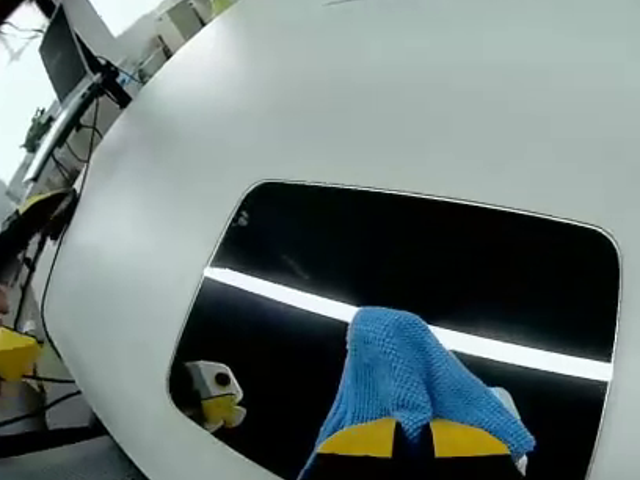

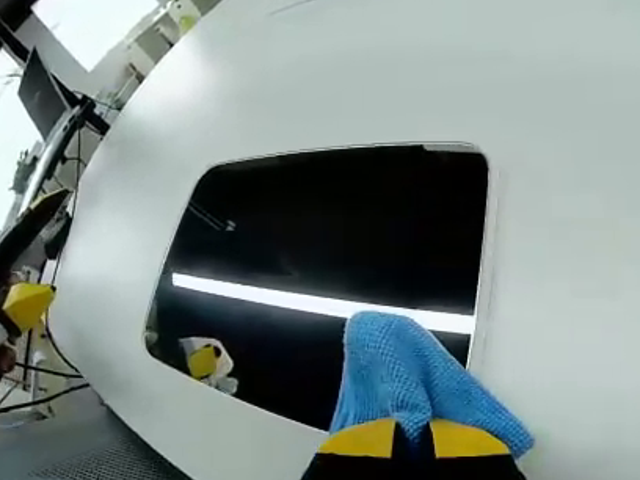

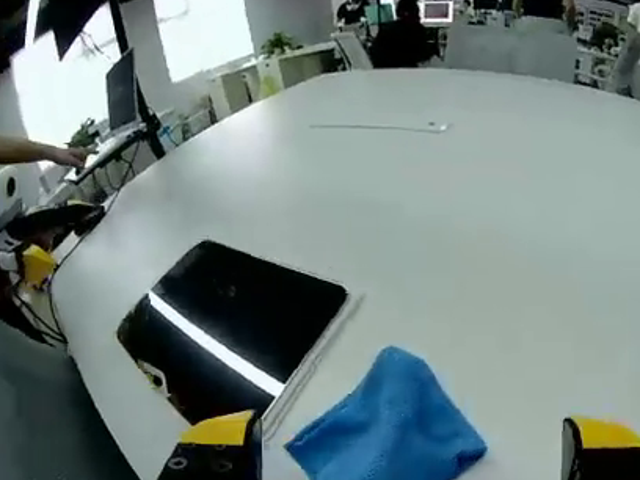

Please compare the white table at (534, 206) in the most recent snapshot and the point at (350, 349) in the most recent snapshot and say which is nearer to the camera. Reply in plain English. Out of the white table at (534, 206) in the most recent snapshot and the point at (350, 349) in the most recent snapshot, closest to the camera is the point at (350, 349) in the most recent snapshot.
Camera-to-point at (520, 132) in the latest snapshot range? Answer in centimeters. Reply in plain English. The point at (520, 132) in the latest snapshot has a depth from the camera of 44.6 cm.
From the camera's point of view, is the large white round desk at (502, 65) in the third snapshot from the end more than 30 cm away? No
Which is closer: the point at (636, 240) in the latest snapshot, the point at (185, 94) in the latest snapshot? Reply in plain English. Between the point at (185, 94) in the latest snapshot and the point at (636, 240) in the latest snapshot, the nearer to the camera turns out to be the point at (636, 240) in the latest snapshot.
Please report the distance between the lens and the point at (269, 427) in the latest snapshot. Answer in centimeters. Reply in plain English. The point at (269, 427) in the latest snapshot sits 18.8 cm from the camera.
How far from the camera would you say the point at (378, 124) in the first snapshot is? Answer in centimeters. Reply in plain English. The camera sees the point at (378, 124) in the first snapshot at a depth of 21.8 cm.
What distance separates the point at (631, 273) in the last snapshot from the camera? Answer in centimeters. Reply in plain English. Measured from the camera, the point at (631, 273) in the last snapshot is 19.0 cm away.
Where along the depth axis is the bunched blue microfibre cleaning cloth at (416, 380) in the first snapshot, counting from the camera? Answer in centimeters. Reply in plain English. The camera depth at the bunched blue microfibre cleaning cloth at (416, 380) in the first snapshot is 10.8 cm.
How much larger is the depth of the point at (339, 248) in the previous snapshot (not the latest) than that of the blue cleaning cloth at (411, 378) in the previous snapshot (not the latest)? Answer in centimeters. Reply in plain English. The point at (339, 248) in the previous snapshot (not the latest) is more remote from the camera than the blue cleaning cloth at (411, 378) in the previous snapshot (not the latest) by 6.7 cm.
